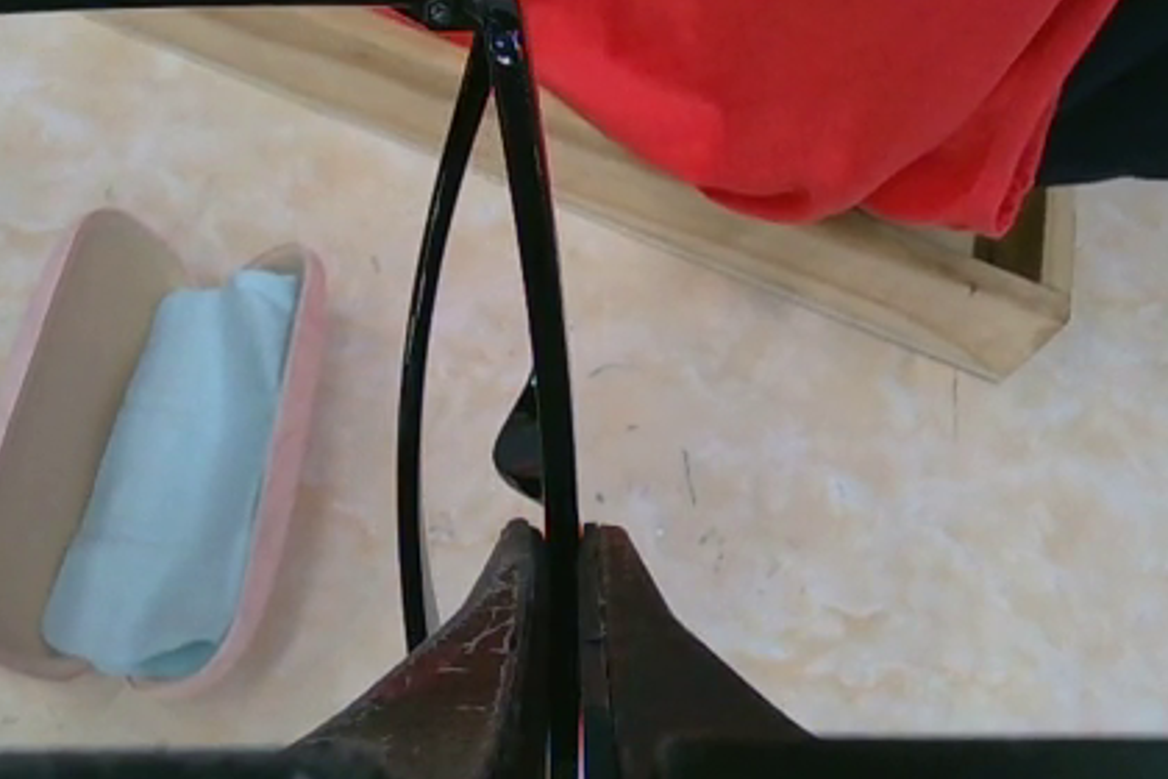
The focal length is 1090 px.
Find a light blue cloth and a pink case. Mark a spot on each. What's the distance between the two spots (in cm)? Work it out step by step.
Light blue cloth: pixel (146, 593), depth: about 34.2 cm
Pink case: pixel (109, 274), depth: about 37.2 cm
Difference in the image plane: about 10.7 cm
Depth difference = 37.2 - 34.2 = 3.0 cm
Total distance = sqrt(difference in the image plane^2 + depth difference^2) = sqrt(10.7^2 + 3.0^2) = 11.1 cm
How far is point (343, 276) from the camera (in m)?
0.44
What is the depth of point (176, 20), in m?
0.45
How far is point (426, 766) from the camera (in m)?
0.07
